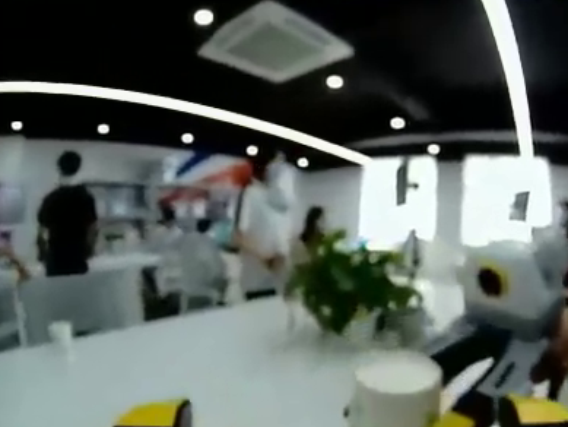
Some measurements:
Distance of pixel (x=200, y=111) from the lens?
3.87 metres.

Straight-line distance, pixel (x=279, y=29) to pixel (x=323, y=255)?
1.86 metres.

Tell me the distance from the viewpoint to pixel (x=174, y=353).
0.76 metres.

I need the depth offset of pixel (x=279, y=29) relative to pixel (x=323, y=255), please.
1.15 metres.

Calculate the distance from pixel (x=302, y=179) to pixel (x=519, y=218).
5.54 metres.

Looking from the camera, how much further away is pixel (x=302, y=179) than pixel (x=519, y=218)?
5.22 metres.

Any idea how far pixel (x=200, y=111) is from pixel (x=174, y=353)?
3.64 metres.

